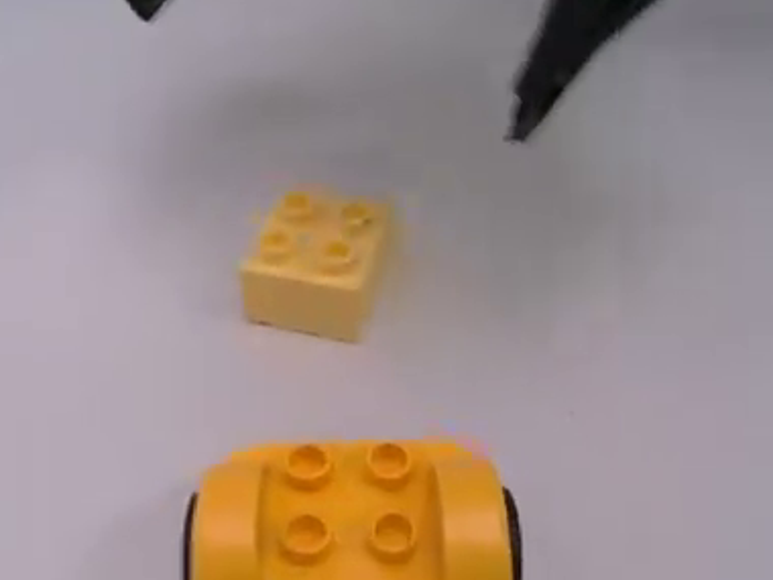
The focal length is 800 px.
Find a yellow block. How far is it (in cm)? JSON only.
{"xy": [308, 275], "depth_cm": 19.8}
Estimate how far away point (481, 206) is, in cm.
24.3
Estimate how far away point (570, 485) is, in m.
0.18
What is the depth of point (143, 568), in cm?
16.9
